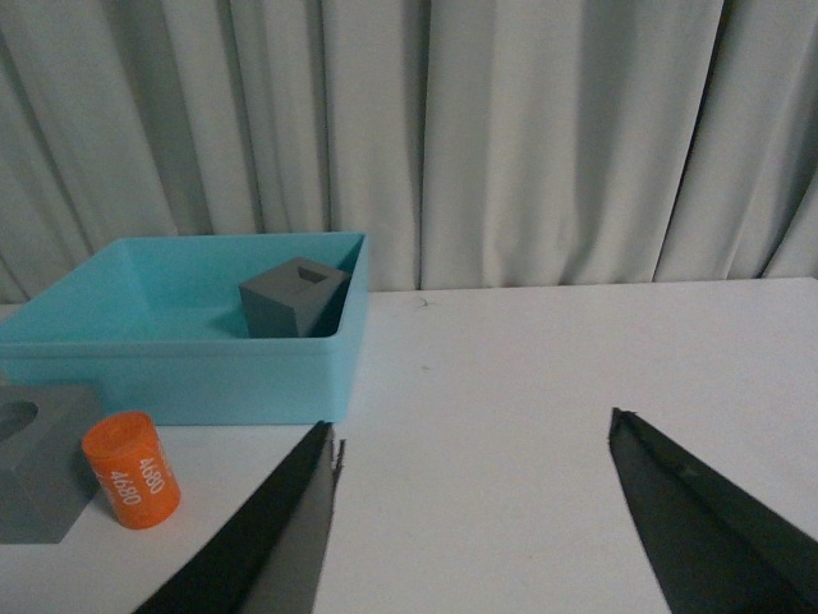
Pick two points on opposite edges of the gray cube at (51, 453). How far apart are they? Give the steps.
Actual size ≈ 12.1 cm
Endpoints: (51, 386), (51, 543)
Size in pixels = 543 - 386 = 157 px
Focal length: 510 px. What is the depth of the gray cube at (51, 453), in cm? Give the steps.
Depth = focal length · actual size / size in pixels = 510 · 12.1 / 157 = 39.3 cm
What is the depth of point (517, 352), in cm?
58.0
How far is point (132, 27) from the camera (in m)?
0.537
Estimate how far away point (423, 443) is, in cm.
46.1
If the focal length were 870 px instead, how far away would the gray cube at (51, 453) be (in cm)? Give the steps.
Depth = focal length · actual size / size in pixels = 870 · 12.1 / 157 = 67.1 cm
